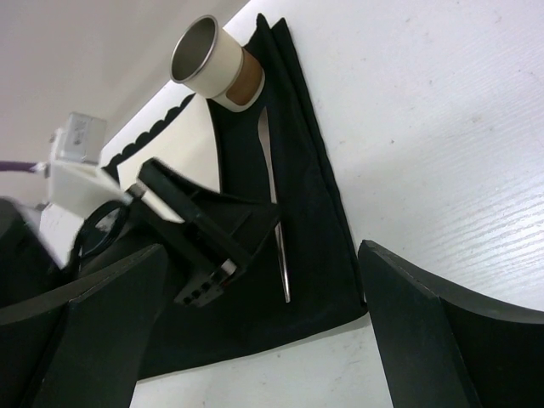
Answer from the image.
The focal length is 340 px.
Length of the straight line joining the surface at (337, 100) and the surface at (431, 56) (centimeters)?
I get 8.7 cm.
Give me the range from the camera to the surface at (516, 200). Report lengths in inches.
I'd say 8.2 in.
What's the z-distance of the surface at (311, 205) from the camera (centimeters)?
It's roughly 29.2 cm from the lens.
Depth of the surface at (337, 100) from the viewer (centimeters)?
About 32.3 cm from the camera.
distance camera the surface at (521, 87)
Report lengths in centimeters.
Around 22.6 cm.
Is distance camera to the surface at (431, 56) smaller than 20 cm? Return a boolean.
False
